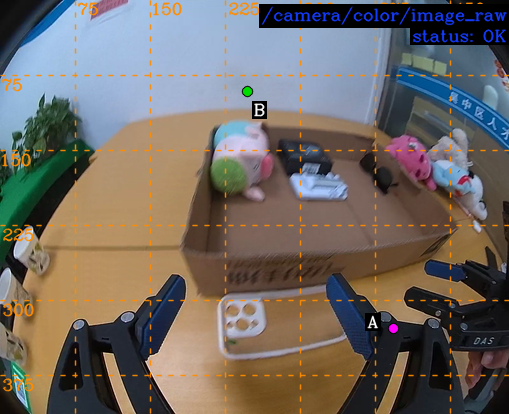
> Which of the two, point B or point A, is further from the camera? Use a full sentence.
Of the two, point B and point A, the farther is point B.
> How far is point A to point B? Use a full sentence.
Point A and point B sit about 97.4cm from each other.
